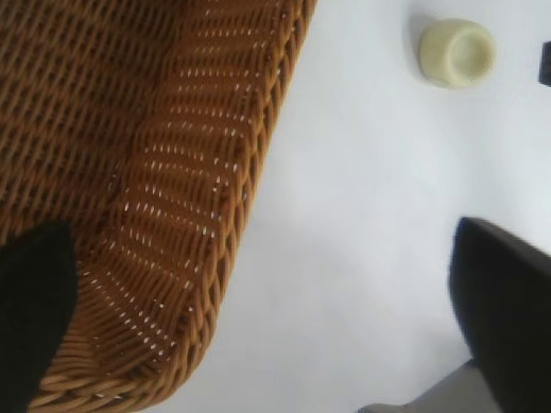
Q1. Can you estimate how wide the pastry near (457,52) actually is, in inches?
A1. 2.6 inches

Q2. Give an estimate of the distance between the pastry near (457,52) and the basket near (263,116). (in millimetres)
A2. 258 millimetres

